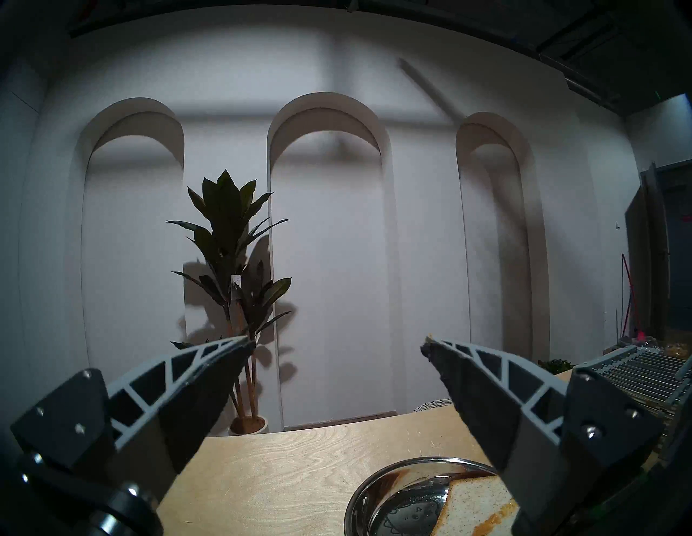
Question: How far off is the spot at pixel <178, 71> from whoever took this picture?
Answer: 1.43 m.

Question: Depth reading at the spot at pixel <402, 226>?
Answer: 1.67 m.

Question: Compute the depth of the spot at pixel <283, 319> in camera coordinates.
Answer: 1.71 m.

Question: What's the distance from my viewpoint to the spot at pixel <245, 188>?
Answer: 1.20 m.

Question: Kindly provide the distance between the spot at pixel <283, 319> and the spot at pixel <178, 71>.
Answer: 1.76 m.

